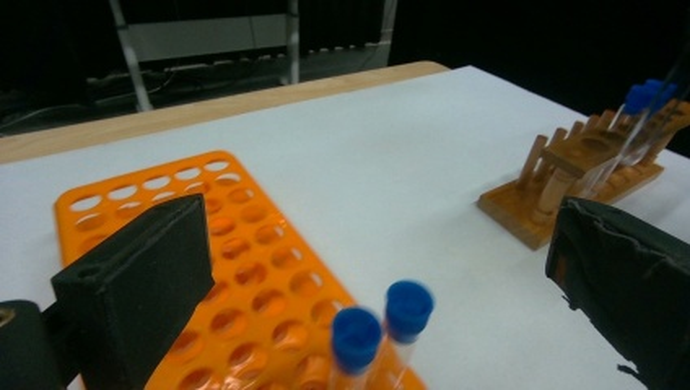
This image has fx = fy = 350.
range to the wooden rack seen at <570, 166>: 25.8 cm.
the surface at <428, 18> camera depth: 138.4 cm.
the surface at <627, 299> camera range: 6.7 cm.
